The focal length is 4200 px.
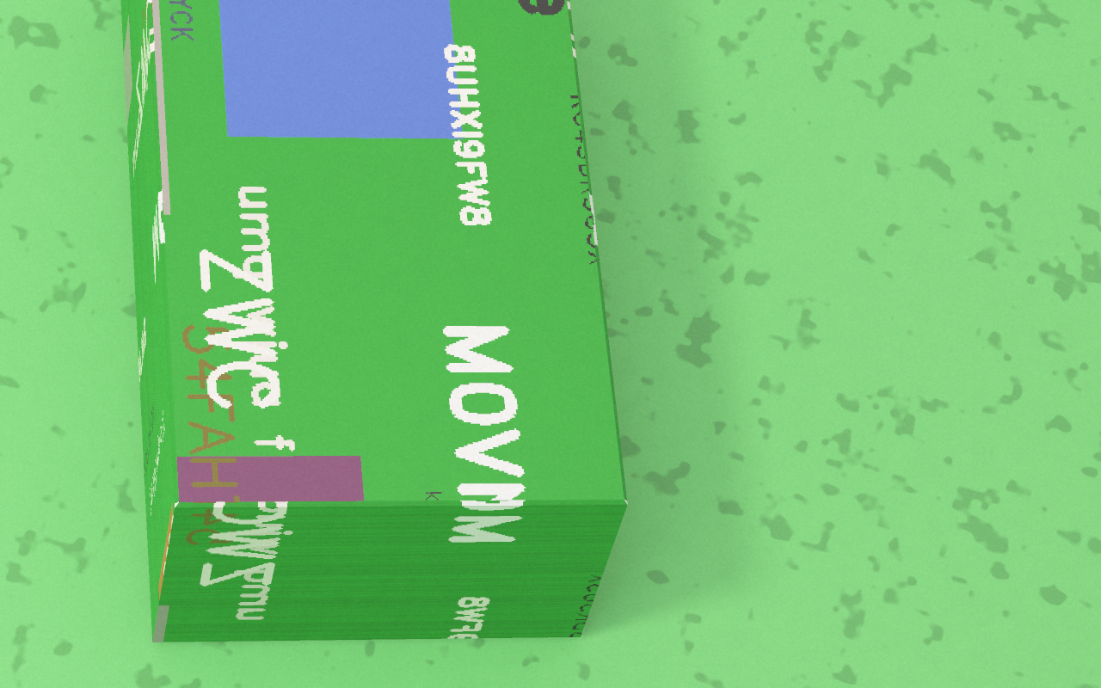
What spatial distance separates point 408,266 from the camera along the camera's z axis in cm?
87.3

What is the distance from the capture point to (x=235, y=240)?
87.0cm

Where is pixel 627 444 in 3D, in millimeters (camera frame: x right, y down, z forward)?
(17, 22, 930)

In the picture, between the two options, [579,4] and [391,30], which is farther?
[579,4]

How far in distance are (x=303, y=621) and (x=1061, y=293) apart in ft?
0.665

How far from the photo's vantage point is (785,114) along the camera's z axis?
3.226 feet

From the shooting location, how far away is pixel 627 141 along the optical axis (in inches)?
38.28

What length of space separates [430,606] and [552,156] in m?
0.099

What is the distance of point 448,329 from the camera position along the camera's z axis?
34.11 inches

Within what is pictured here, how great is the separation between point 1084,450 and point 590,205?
138mm

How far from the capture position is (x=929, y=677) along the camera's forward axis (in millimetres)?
912

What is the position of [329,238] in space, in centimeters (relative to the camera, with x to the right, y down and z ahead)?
(-4.6, -2.2, 87.3)

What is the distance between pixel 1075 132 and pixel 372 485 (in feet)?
0.762

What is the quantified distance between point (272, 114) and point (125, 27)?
3.28 inches

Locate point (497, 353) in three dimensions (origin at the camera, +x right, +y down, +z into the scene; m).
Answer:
(-0.011, 0.002, 0.865)

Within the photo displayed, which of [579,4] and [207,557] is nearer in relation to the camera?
[207,557]

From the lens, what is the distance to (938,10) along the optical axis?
3.301 feet

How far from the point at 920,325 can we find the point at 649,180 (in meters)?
0.071

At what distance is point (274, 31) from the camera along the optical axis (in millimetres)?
898

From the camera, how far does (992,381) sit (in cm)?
95.4
